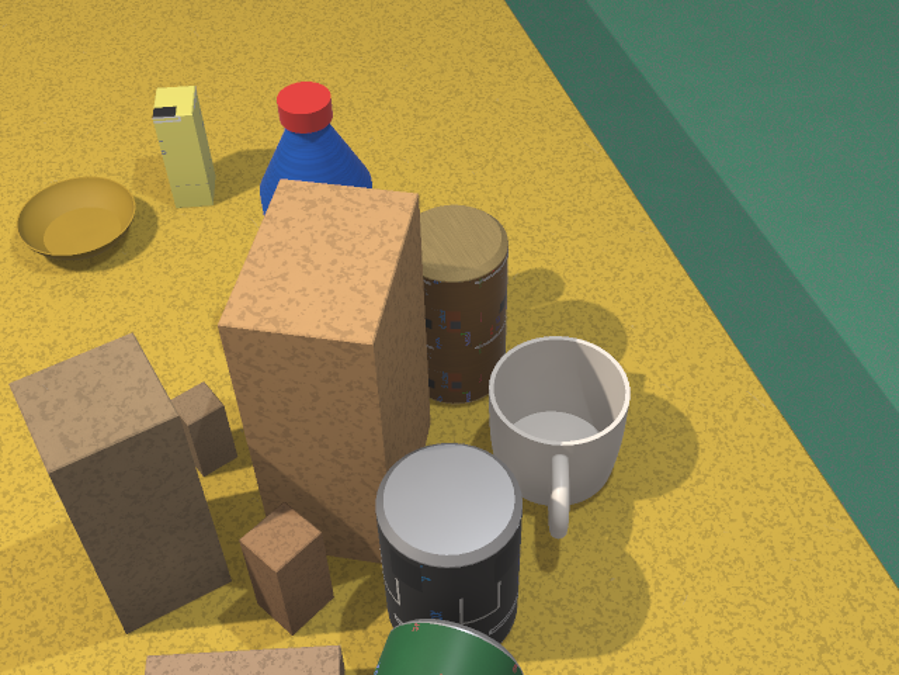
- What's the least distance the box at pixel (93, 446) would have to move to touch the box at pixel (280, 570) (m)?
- 0.023 metres.
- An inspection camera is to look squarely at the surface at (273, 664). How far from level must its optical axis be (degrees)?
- 90 deg.
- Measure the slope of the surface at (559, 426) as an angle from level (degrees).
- 0 deg.
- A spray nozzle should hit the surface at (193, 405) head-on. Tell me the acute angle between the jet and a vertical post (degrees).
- 0 deg.
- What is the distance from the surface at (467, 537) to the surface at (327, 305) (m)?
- 0.131 metres.
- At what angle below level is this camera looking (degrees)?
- 48 deg.
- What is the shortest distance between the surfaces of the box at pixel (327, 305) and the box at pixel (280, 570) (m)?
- 0.010 metres.
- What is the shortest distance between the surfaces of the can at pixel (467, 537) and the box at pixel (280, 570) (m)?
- 0.031 metres.
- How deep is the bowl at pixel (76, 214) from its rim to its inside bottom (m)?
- 0.018 metres.
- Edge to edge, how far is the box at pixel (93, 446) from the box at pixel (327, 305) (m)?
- 0.030 metres.
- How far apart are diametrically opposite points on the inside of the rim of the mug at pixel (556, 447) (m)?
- 0.077 metres.
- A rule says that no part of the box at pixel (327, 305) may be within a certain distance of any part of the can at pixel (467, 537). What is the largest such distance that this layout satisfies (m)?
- 0.005 metres.
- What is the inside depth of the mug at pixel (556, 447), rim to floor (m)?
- 0.066 metres.
